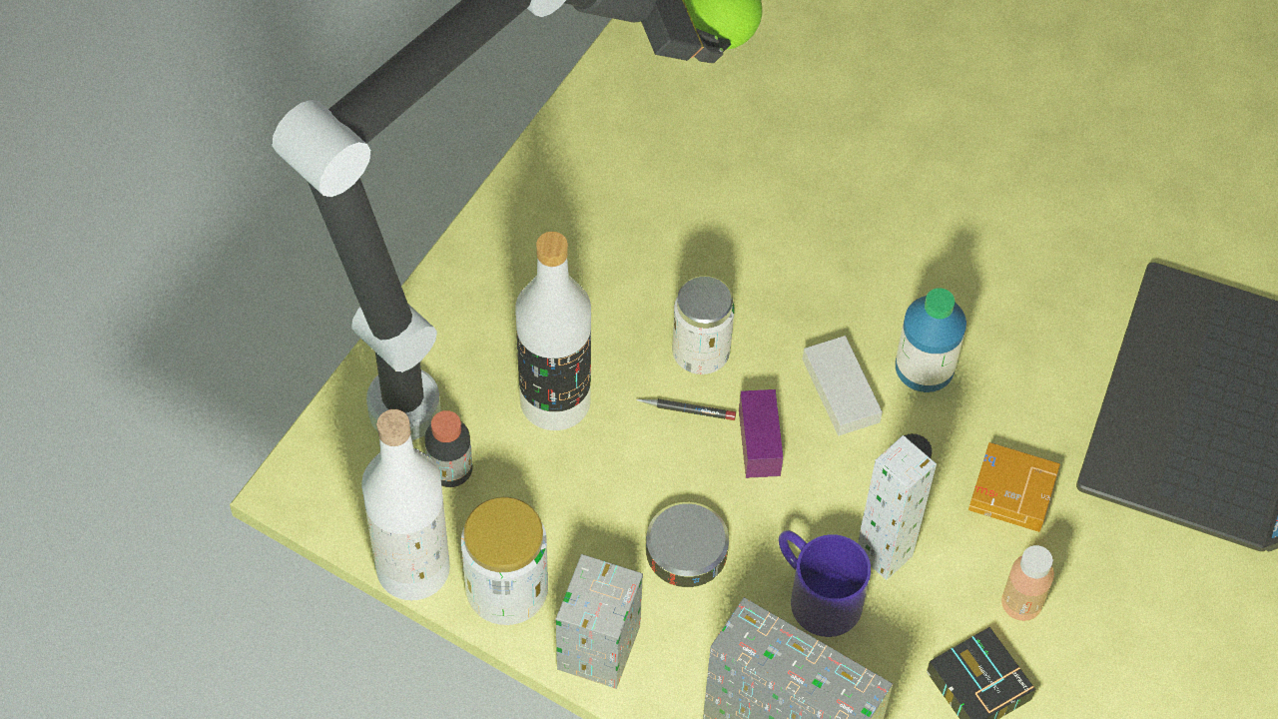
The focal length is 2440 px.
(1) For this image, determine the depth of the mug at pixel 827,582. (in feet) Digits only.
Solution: 8.2
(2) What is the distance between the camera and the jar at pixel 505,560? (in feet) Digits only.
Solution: 7.8
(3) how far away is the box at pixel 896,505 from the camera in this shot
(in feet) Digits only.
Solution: 7.8
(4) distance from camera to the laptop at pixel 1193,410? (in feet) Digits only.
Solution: 8.6
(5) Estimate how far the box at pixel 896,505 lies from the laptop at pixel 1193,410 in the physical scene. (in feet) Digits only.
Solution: 1.4
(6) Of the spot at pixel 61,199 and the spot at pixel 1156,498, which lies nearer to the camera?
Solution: spot at pixel 1156,498
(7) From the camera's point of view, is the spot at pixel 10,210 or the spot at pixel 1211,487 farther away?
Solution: spot at pixel 10,210
